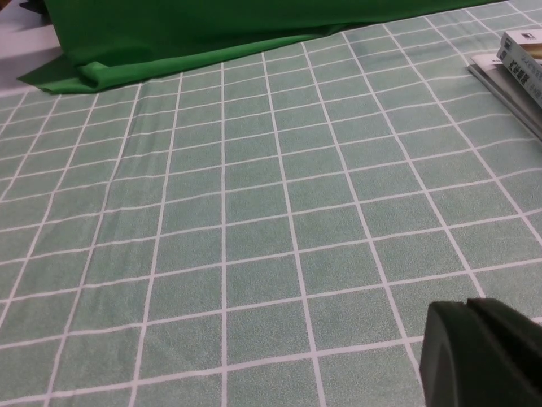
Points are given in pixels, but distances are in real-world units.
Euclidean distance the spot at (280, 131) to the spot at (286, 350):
0.226 m
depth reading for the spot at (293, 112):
0.471 m
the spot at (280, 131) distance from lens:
0.449 m
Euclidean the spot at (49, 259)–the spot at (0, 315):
0.051 m
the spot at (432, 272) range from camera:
0.295 m
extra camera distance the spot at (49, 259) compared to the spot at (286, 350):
0.096 m
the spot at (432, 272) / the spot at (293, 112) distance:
0.227 m
